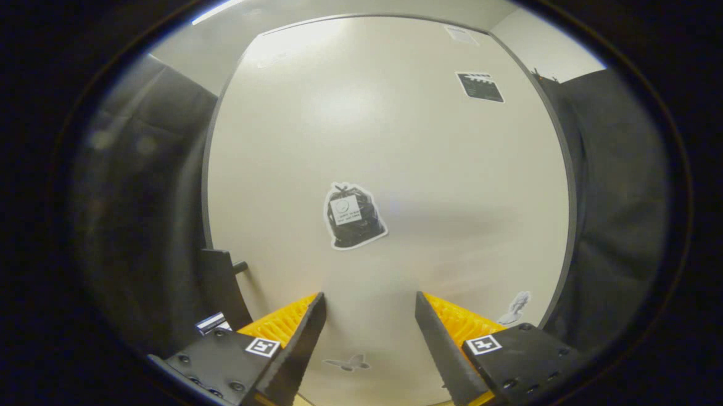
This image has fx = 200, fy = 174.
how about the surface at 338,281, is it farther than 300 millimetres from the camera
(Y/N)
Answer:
N
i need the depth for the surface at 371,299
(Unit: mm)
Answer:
About 140 millimetres
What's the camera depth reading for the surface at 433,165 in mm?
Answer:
About 145 millimetres
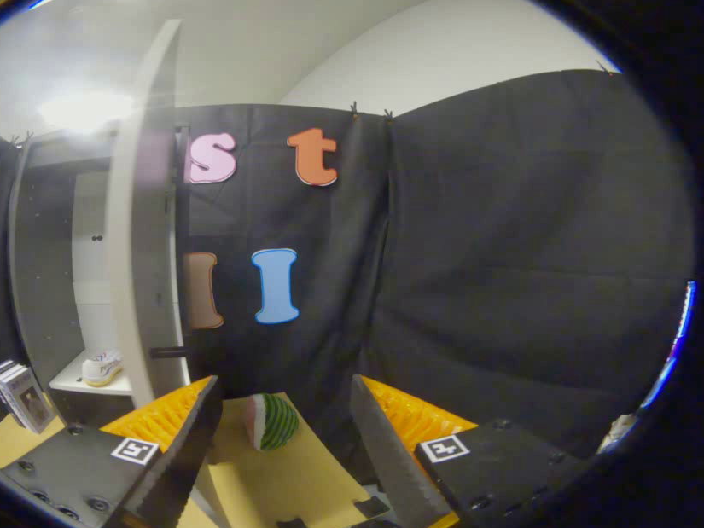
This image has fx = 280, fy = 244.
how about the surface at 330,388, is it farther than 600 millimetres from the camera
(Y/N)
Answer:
Y
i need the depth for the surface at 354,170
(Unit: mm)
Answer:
About 998 millimetres
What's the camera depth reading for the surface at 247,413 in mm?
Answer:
About 682 millimetres
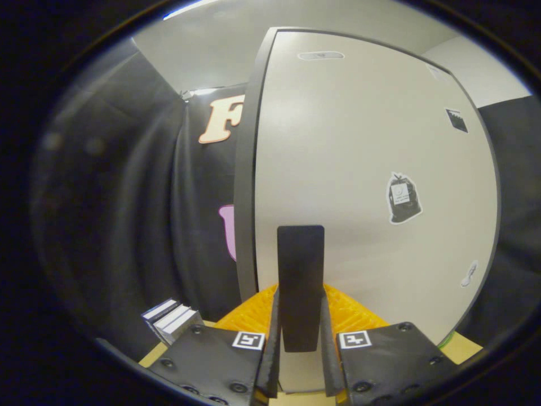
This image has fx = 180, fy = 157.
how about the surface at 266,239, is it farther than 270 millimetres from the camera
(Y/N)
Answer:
N
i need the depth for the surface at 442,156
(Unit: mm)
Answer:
About 125 millimetres
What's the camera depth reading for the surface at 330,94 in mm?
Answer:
About 140 millimetres
